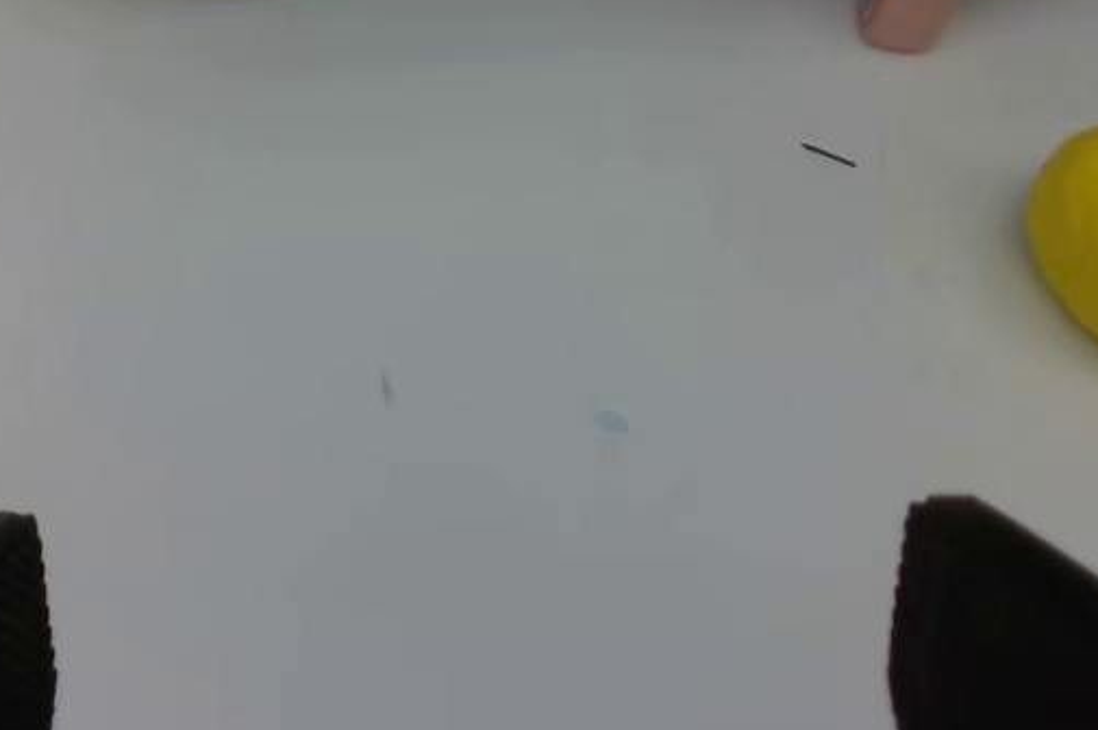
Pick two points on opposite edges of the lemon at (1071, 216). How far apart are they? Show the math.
Actual size: about 5.6 cm
Edges: (1071, 140), (1071, 313)
Size in pixels = 313 - 140 = 173 px
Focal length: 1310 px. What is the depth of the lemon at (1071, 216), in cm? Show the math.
Depth = focal length * actual size / size in pixels = 1310 * 5.6 / 173 = 42.4 cm
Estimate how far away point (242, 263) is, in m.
0.455
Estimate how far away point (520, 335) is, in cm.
43.9
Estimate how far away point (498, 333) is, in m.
0.439
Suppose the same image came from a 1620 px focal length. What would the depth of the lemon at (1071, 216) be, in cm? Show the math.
Depth = focal length * actual size / size in pixels = 1620 * 5.6 / 173 = 52.4 cm
